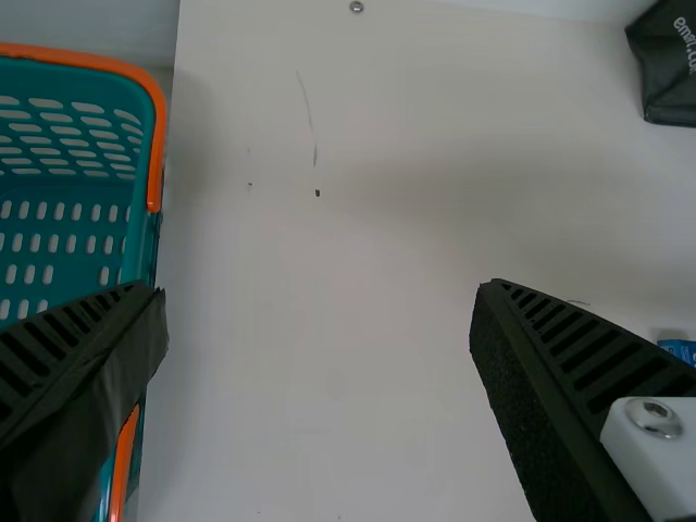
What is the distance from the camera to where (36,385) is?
0.074m

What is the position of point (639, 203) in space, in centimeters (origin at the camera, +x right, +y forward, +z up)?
(29.2, 42.1, 5.0)

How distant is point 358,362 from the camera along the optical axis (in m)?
0.337

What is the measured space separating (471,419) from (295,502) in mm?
150

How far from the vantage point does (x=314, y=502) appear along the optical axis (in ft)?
1.004

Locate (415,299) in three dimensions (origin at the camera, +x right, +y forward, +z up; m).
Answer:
(0.057, 0.358, -0.038)

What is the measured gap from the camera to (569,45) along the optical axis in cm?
45.8

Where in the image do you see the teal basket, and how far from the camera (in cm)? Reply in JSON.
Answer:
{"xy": [159, 131], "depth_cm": 29.4}

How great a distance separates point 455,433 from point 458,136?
266mm

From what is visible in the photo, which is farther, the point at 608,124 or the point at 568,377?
the point at 608,124

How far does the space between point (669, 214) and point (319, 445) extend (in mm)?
405

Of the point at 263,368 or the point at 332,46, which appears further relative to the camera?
the point at 332,46

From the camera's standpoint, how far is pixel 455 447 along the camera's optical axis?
13.10 inches

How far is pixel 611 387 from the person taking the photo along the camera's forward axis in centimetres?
7.3

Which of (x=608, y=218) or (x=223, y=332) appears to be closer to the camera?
(x=223, y=332)

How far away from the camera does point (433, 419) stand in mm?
336

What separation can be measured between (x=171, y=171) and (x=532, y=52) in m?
0.385

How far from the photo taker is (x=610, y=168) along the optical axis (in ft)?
1.397
